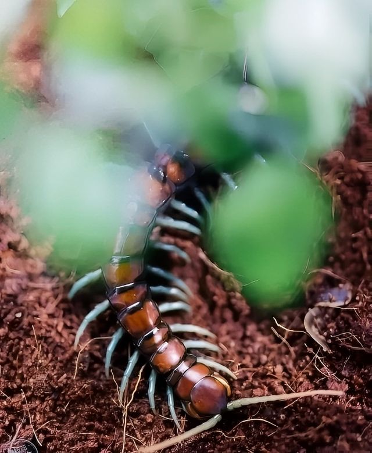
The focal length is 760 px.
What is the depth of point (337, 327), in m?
0.20
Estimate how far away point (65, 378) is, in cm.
19.4
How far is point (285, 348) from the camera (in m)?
0.20
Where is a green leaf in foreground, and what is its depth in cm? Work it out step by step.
Position in the image: (271, 229)
Edge pixels: (255, 303), (284, 163)
Span in pixels = sqrt((284 - 255)^2 + (303 - 163)^2) = 143 px
Physical span: about 3.7 cm
Depth = focal length * physical span / span in pixels = 760 * 3.7 / 143 = 19.7 cm
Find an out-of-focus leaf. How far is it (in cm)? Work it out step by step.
Position in the image: (71, 196)
Edge pixels: (47, 125), (95, 267)
Span in pixels = sqrt((95 - 47)^2 + (267 - 125)^2) = 150 px
Physical span: about 3.8 cm
Depth = focal length * physical span / span in pixels = 760 * 3.8 / 150 = 19.3 cm
